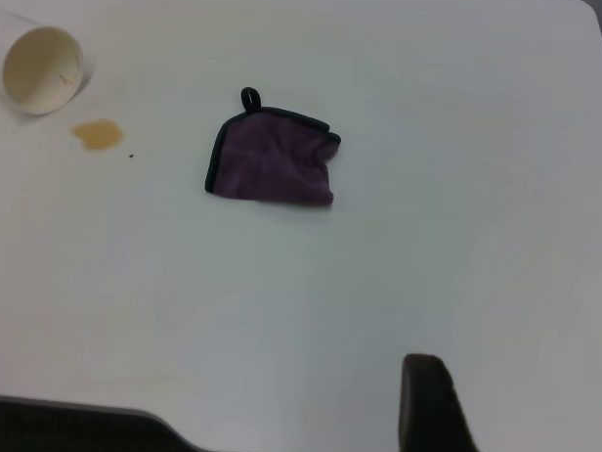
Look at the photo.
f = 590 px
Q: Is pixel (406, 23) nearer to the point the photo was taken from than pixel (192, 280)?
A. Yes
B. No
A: B. No
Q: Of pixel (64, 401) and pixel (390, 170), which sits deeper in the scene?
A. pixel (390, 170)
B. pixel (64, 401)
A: A. pixel (390, 170)
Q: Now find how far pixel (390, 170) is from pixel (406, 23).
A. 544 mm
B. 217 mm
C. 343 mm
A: B. 217 mm
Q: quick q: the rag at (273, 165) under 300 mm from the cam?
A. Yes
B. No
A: B. No
